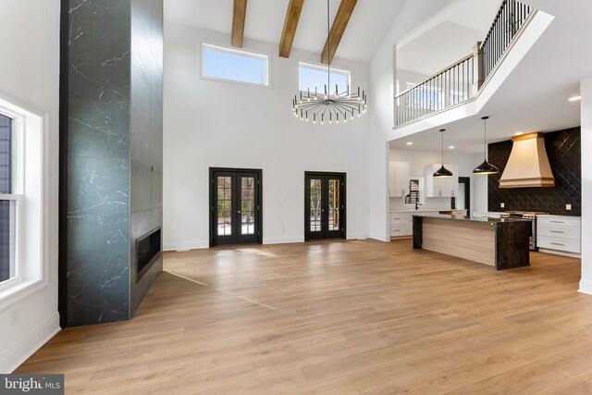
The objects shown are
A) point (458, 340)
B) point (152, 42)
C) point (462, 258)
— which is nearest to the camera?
point (458, 340)

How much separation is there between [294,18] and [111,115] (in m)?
5.61

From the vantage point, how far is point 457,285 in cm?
393

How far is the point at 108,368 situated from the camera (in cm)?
203

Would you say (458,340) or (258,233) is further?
(258,233)

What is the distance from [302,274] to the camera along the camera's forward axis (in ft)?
14.9

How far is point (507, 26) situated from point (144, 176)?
583 cm

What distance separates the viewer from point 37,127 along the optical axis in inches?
91.2

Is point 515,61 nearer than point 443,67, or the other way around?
point 515,61

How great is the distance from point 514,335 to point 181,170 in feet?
21.7

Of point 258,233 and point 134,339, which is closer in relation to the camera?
point 134,339

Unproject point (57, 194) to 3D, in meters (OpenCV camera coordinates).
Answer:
(-2.28, -0.03, 2.57)

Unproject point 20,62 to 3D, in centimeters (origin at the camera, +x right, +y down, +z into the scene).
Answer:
(-211, -104, 207)

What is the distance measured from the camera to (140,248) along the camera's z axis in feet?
11.6

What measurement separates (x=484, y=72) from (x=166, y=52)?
7.04m

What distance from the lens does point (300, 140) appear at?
7.68m

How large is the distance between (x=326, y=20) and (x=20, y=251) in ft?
25.9

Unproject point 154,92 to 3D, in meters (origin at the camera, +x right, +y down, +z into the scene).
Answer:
(-2.09, -1.54, 3.96)

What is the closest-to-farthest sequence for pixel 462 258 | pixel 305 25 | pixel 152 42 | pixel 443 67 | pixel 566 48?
pixel 566 48 → pixel 152 42 → pixel 462 258 → pixel 305 25 → pixel 443 67

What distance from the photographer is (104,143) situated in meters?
2.73

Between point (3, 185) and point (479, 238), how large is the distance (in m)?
6.75

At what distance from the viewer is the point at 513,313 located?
2.99 m

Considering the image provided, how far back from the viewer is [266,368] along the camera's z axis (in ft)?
6.68
